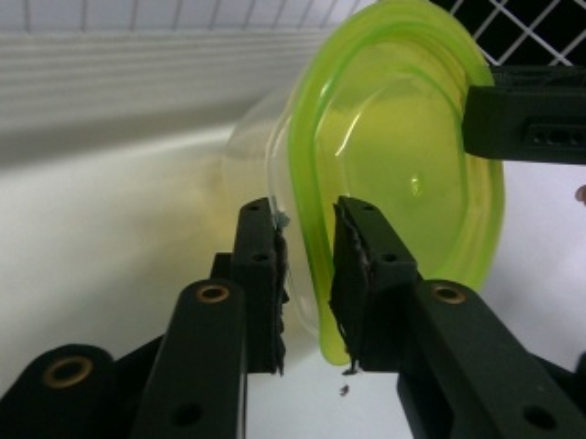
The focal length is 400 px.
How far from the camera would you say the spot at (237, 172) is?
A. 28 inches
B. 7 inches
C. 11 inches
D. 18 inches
B
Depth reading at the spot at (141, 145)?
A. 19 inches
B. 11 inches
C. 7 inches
C
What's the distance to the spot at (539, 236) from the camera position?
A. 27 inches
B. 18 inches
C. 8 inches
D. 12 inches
D
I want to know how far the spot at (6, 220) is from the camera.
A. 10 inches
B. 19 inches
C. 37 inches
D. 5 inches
D
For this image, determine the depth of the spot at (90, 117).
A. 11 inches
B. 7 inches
B
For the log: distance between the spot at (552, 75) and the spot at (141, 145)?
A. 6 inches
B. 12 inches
A
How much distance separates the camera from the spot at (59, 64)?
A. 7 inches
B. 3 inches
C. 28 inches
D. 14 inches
A
